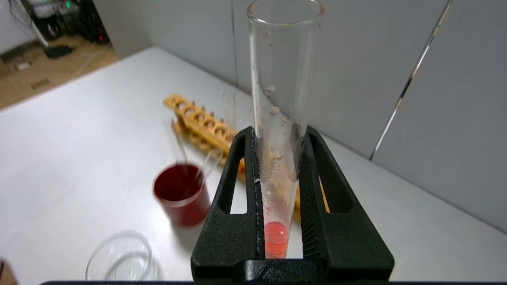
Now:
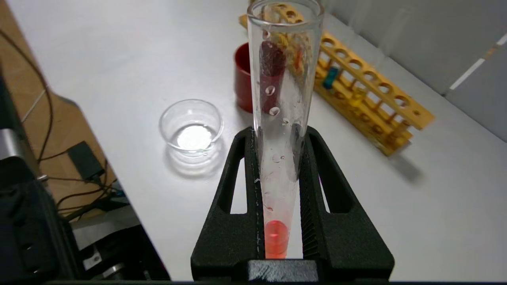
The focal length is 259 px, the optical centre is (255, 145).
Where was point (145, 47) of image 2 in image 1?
[79, 179]
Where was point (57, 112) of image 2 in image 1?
hidden
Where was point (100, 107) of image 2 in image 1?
[28, 261]
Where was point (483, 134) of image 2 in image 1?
[412, 191]
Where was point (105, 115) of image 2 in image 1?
[32, 269]
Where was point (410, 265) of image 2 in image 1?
out of view
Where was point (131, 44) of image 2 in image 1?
[65, 178]
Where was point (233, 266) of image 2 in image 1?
on the gripper
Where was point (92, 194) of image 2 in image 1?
out of view
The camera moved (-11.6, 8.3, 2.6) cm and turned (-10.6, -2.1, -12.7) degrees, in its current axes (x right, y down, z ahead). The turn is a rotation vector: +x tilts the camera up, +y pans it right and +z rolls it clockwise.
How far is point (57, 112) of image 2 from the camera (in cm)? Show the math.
Same point in image 1: hidden, so can't triangulate
Estimated depth ≈ 134.6 cm
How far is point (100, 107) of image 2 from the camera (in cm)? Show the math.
Same point in image 1: (28, 261)
Lens distortion: small
Corrected for the turn = (28, 261) rotated by (10.6, 2.1, 12.7) degrees = (40, 159)
Shift in x = 40 − 100 = -60 px
Pixels from centre = 40 − 255 = -215 px
Depth = (focal length × move right − pixels from centre × move ahead) / shift = (259 × (-11.6) − (-215) × 2.6) / (-60) = (-3004.4 − (-559)) / (-60) = -2445.4 / (-60) = 40.8 cm
